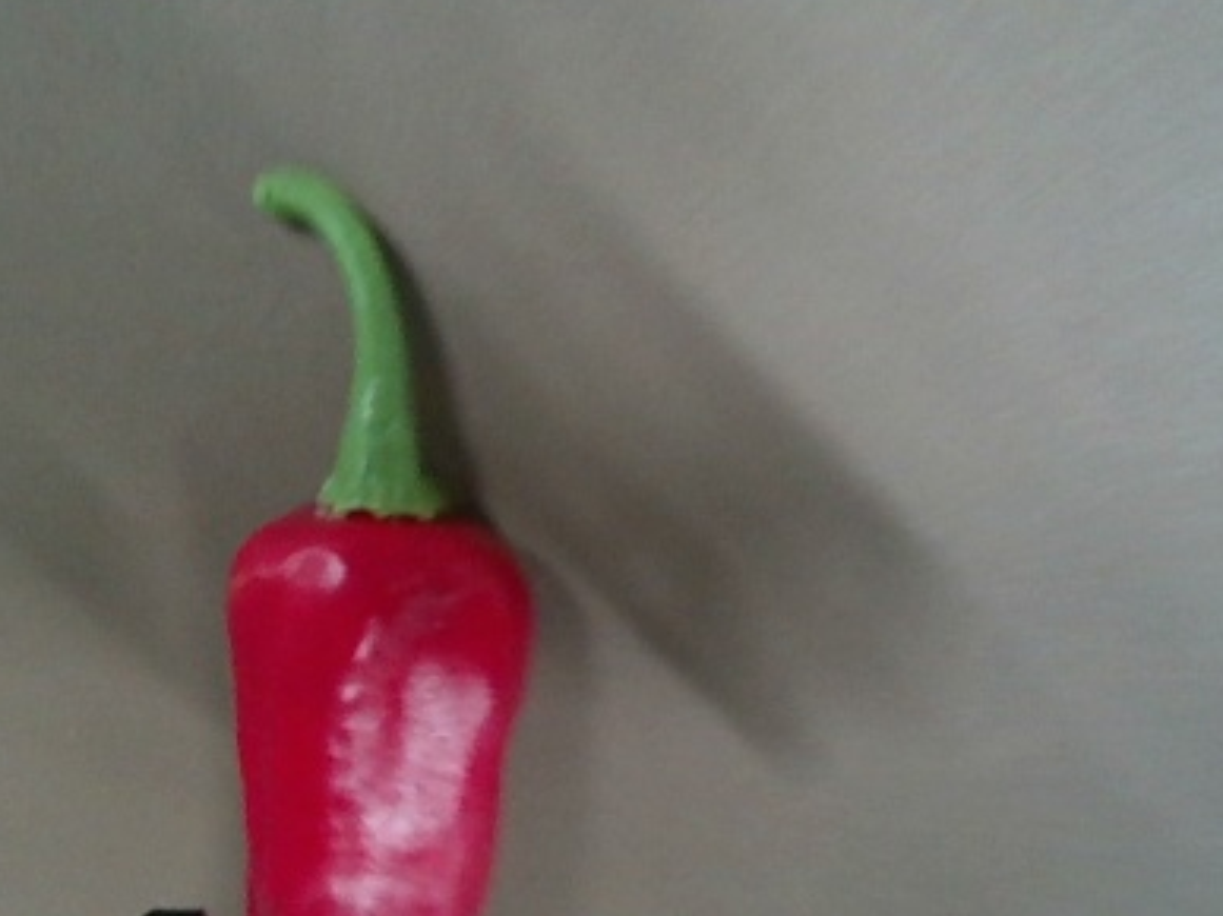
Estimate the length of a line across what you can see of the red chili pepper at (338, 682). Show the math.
True span ≈ 3.9 cm
Endpoints: (231, 675), (521, 695)
Apparent span = √((521 − 231)² + (695 − 675)²) = 291 px
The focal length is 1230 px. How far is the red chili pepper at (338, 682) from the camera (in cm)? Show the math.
Depth = focal length × true span / apparent span = 1230 × 3.9 / 291 = 16.5 cm
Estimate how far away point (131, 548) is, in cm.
19.4
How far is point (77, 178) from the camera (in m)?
0.17
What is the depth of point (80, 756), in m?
0.21
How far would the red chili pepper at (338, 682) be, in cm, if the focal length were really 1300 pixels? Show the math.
Depth = focal length × true span / apparent span = 1300 × 3.9 / 291 = 17.4 cm
